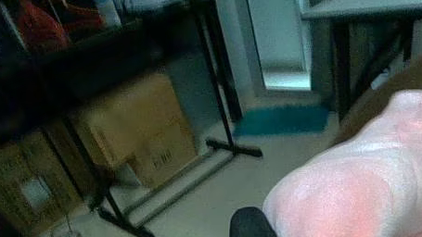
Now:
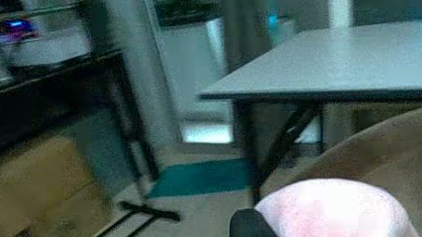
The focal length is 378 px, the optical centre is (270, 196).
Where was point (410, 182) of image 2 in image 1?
out of view
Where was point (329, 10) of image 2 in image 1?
out of view
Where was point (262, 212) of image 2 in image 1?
on the gripper
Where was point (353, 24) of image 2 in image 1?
out of view
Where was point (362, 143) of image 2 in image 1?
out of view
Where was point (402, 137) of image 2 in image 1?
out of view
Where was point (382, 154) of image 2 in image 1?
out of view
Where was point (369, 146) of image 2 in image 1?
out of view
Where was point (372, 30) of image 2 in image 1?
out of view
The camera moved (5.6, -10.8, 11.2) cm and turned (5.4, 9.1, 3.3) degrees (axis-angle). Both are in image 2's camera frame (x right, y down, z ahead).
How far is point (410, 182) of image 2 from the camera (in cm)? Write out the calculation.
Match in image 1: out of view, so can't triangulate
Depth ≈ 39.9 cm
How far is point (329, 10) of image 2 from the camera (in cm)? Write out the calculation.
Match in image 1: out of view, so can't triangulate
Depth ≈ 108.5 cm
